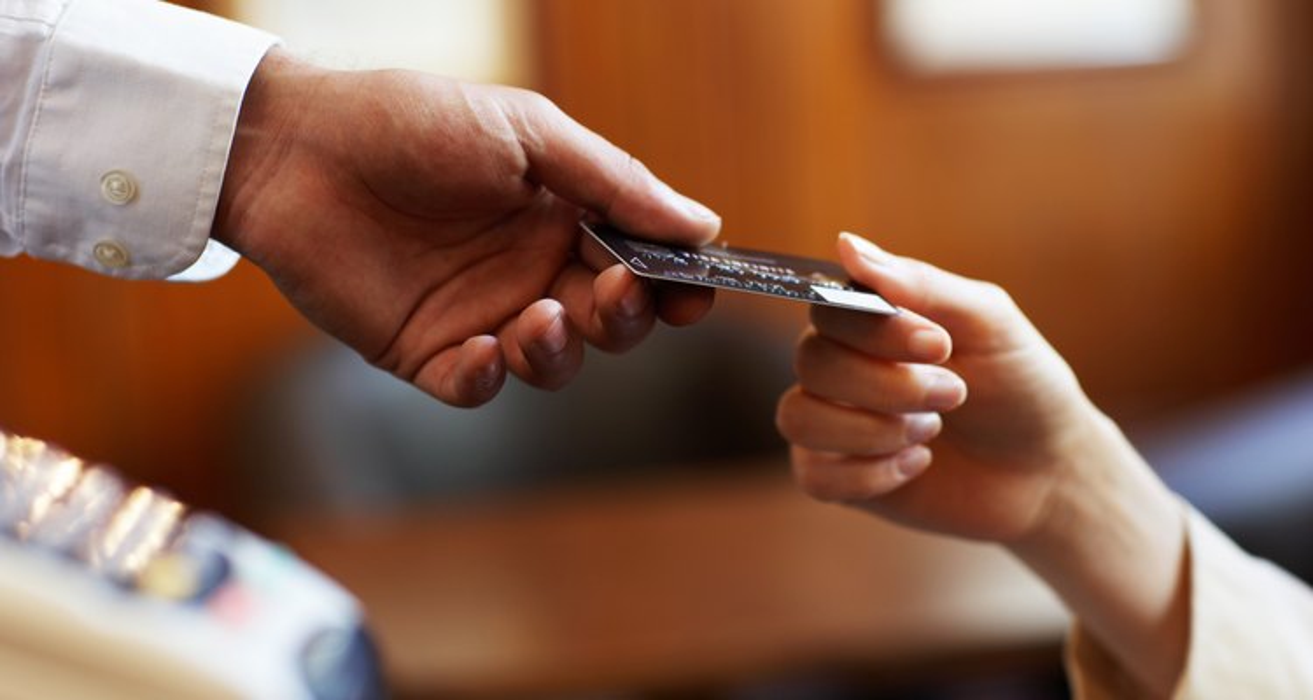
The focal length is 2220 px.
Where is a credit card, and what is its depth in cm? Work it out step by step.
Position in the image: (741, 272)
Edges: (580, 223), (895, 310)
Size in pixels = √((895 - 580)² + (310 - 223)²) = 327 px
Actual size ≈ 8.3 cm
Depth = focal length × actual size / size in pixels = 2220 × 8.3 / 327 = 56.3 cm
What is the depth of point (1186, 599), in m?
0.670
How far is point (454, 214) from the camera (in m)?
0.607
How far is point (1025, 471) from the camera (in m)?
0.655
